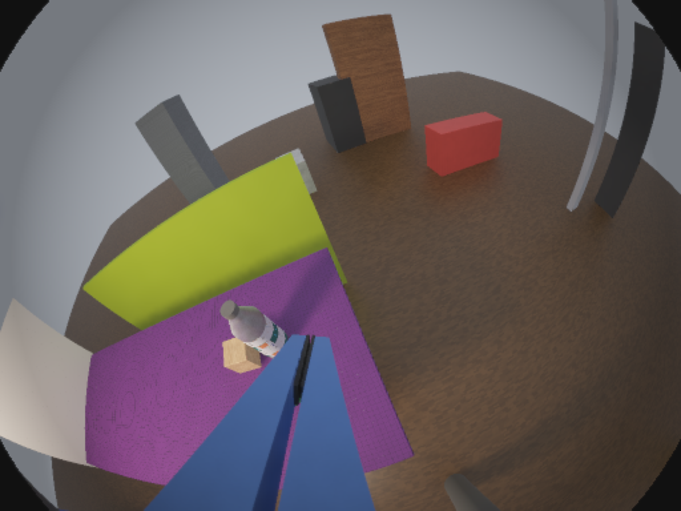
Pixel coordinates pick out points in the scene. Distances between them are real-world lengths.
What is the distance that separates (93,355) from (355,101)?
8.495 ft

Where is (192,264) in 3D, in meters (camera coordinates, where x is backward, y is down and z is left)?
(-0.870, 0.036, 0.616)

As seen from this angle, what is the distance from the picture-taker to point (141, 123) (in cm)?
118.8

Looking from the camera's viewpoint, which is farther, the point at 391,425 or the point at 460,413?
the point at 460,413

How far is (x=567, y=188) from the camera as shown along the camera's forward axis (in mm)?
1249

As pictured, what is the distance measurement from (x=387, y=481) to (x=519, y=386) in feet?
2.187

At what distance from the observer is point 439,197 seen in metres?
1.512

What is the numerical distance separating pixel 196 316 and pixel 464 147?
1885 millimetres

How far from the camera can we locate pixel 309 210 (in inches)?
35.01

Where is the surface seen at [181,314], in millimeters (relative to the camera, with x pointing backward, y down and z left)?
(-605, 180, 482)

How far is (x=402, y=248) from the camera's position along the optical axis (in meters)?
1.335

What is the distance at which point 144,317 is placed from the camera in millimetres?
974

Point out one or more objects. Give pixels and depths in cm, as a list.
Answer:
- cube (240, 355): 41.9 cm
- bottle (254, 328): 37.1 cm

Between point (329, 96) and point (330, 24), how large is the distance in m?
0.682

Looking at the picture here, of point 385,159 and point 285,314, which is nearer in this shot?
point 285,314

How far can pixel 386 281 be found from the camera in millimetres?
1230

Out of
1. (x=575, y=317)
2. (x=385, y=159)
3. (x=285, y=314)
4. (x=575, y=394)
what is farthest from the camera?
(x=385, y=159)

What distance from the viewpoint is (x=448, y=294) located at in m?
1.086
